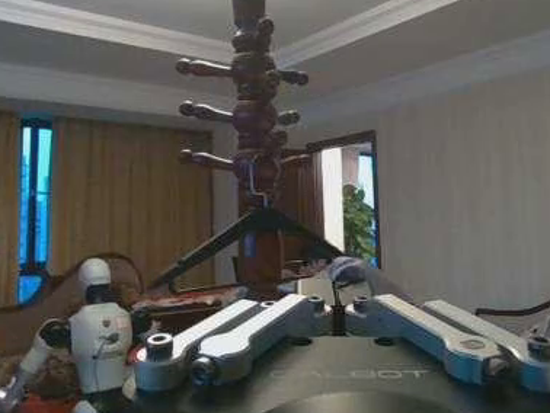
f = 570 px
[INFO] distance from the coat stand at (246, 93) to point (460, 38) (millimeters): 3178
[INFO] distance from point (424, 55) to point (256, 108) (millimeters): 3417
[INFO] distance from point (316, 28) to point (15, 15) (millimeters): 1896
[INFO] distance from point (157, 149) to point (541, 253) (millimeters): 3595
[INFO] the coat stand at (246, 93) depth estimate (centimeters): 103
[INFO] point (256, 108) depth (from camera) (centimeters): 106
